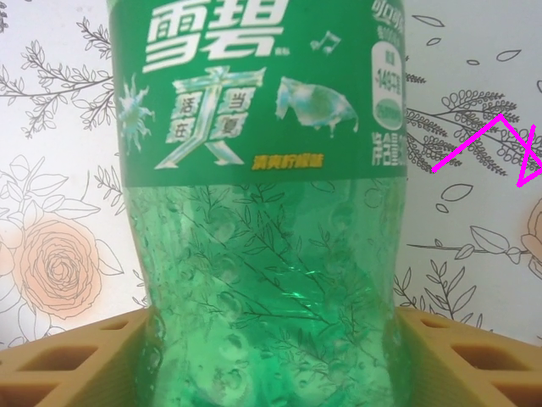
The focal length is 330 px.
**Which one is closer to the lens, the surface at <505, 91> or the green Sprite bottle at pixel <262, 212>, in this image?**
the green Sprite bottle at pixel <262, 212>

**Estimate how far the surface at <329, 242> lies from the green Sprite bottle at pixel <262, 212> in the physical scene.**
1.5 centimetres

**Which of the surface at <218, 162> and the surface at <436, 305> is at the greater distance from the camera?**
the surface at <436, 305>

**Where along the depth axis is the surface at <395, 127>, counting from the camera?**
7.0 centimetres

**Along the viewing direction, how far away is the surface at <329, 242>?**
6.6 centimetres

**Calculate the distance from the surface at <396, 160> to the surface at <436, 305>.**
5.7 centimetres

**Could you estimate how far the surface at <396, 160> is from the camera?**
7.2 centimetres

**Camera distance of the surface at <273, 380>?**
6.4 centimetres

